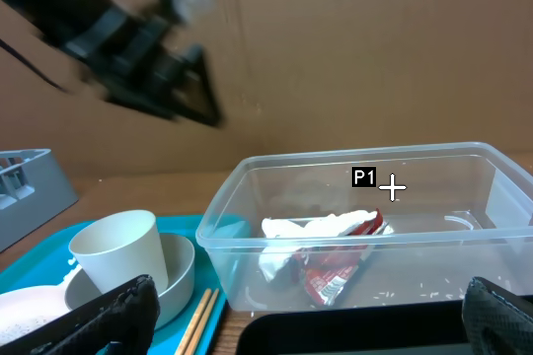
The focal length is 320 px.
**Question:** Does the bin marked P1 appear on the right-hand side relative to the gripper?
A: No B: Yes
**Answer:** B

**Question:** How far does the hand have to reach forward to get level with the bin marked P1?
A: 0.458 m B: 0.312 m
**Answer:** B

